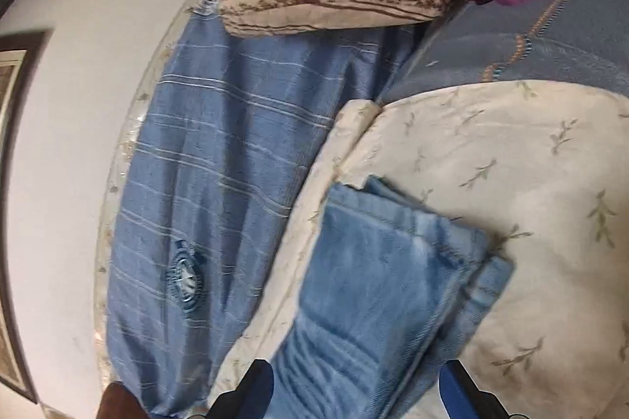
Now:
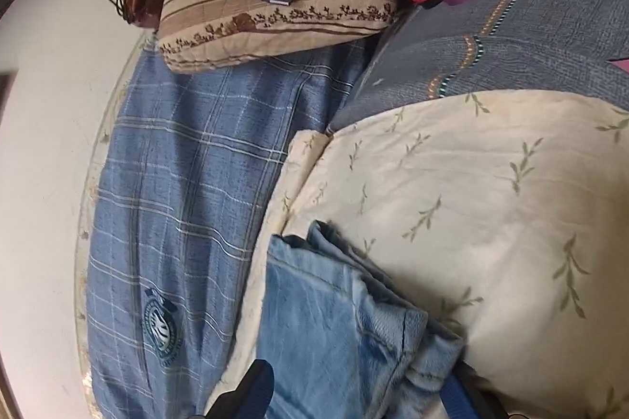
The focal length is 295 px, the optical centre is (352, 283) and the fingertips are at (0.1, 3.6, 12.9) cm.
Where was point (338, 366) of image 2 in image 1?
[395, 293]
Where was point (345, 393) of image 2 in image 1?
[405, 312]
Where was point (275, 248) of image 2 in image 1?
[336, 192]
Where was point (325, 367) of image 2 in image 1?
[380, 295]
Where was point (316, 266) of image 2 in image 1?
[378, 208]
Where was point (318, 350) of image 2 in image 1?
[373, 281]
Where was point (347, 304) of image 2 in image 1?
[407, 239]
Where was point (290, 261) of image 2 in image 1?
[351, 203]
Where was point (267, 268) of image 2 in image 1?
[324, 213]
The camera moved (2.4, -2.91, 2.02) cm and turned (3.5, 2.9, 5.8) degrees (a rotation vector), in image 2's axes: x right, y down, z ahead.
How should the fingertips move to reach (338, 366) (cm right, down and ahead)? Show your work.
In image 1: (395, 293)
Lens distortion: small
Without the rotation = (395, 293) rotated by (-3.5, -2.9, -5.8) degrees = (382, 307)
Parallax in y = 307 - 366 = -59 px
Pixels from centre = 307 - 283 = 24 px
Depth = (focal length × move down - pixels from centre × move ahead) / parallax = (295 × (-2.91) - 24 × 2.02) / (-59) = (-858.45 - 48.48) / (-59) = -906.93 / (-59) = 15.4 cm
Right of the camera ≈ -0.8 cm
Down from the camera ≈ 4.5 cm
From the fingertips = (right, down, depth) - fingertips = (-0.8, 4.5, 15.4) - (0.1, 3.6, 12.9) = (-0.9, 0.9, 2.5) cm
Is that point where the fingertips would close? no
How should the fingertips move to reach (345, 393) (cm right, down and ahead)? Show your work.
In image 1: (405, 312)
Lens distortion: too large to triangulate
Depth by eye ≈ 13.6 cm
Right of the camera ≈ -0.3 cm
Down from the camera ≈ 5.3 cm
From the fingertips = (right, down, depth) - fingertips = (-0.3, 5.3, 13.6) - (0.1, 3.6, 12.9) = (-0.4, 1.7, 0.7) cm
Is that point where the fingertips would close? no
